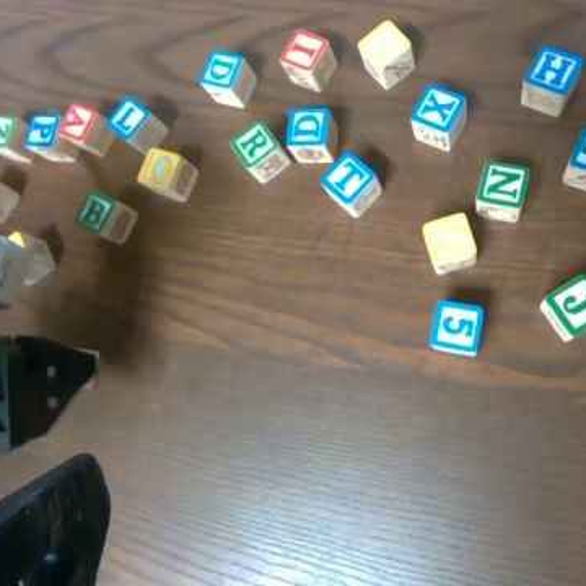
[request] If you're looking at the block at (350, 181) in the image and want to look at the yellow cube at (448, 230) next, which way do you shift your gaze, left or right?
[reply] Right.
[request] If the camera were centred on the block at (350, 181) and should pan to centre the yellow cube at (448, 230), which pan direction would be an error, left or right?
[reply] Left.
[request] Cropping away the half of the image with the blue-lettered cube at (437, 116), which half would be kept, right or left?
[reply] Left.
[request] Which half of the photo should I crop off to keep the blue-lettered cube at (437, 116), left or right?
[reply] Left.
